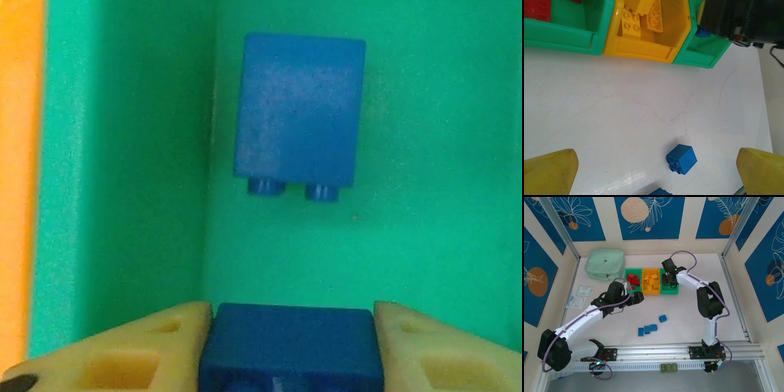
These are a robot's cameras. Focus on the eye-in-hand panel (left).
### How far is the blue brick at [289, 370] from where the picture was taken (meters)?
About 0.074m.

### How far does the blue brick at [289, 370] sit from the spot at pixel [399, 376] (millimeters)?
It's about 17mm.

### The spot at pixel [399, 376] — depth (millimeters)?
67mm, roughly.

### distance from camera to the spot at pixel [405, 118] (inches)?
Roughly 5.8in from the viewpoint.

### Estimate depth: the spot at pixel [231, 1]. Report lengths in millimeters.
About 151mm from the camera.

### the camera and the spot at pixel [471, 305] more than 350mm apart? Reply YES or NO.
NO

